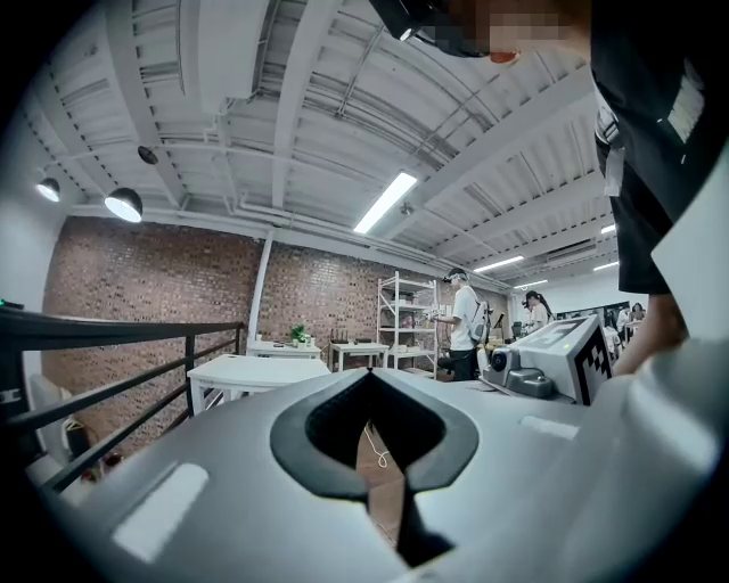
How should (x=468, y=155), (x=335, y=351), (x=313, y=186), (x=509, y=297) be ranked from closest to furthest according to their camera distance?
(x=468, y=155) → (x=313, y=186) → (x=335, y=351) → (x=509, y=297)

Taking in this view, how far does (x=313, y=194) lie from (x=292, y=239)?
0.868 m

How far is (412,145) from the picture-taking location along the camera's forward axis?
1.566m

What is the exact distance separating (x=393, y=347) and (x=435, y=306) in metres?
1.242

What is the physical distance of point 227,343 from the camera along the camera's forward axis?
5.232 feet

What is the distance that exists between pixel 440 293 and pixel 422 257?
120.7cm

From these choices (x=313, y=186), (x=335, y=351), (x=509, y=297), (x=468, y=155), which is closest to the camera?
(x=468, y=155)

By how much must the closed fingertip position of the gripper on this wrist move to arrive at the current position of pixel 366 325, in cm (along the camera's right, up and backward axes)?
(-1.4, -65.0, -307.9)

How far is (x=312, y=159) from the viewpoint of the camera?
5.803 ft

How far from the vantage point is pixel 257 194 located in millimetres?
2257

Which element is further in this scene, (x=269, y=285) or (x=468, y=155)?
(x=269, y=285)

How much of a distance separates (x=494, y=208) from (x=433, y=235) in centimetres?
132.6

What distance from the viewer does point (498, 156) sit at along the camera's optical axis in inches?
46.71

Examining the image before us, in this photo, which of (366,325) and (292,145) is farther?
(366,325)

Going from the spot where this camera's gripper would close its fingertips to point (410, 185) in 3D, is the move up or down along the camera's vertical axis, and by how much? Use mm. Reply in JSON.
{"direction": "up", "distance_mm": 1041}

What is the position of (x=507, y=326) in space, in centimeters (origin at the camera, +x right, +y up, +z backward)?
(473.7, -129.9, -478.0)

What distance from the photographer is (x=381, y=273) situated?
3564 mm

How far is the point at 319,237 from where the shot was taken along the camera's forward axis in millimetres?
3038

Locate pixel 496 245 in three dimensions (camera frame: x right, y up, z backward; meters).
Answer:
(3.141, 1.030, -3.546)

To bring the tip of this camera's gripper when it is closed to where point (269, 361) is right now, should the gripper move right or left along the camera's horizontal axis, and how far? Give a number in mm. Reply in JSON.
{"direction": "left", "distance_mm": 742}

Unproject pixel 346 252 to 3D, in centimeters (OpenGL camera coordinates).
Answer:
(-37.7, 68.3, -324.6)

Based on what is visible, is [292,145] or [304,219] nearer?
[292,145]

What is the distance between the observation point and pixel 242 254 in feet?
7.769

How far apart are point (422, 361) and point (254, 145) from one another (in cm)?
477.9

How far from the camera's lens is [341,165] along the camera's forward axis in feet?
6.173

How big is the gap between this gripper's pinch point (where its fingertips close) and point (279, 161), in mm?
2170

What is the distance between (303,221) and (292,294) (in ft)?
3.865
